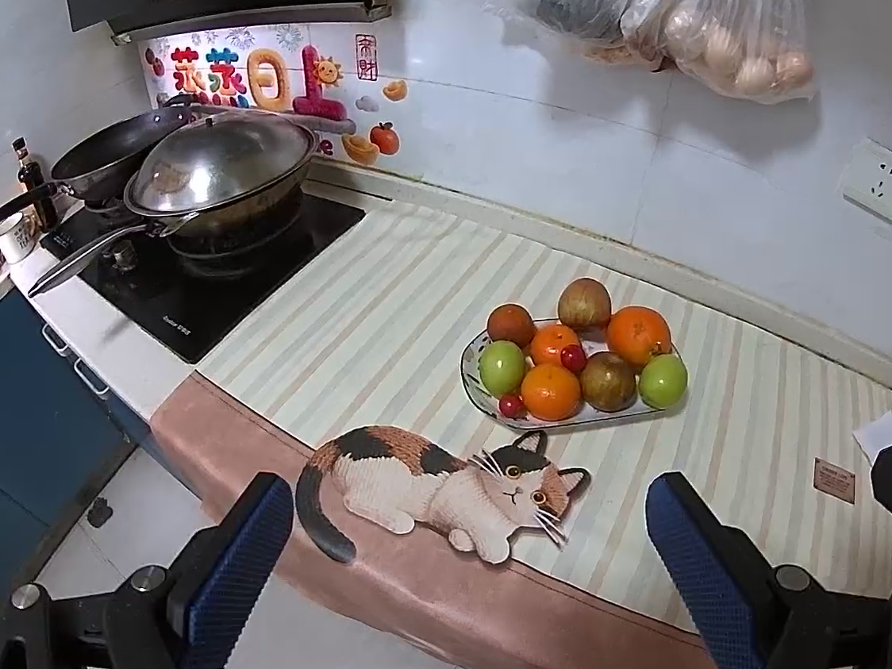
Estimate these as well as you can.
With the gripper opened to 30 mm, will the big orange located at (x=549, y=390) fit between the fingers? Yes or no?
No
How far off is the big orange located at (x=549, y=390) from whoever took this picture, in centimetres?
About 50.7 cm
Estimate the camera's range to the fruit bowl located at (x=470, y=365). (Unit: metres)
About 0.567 m
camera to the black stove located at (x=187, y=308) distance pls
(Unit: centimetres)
About 64.6 cm
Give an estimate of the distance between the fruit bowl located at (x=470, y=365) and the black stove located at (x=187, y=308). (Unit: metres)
About 0.437 m
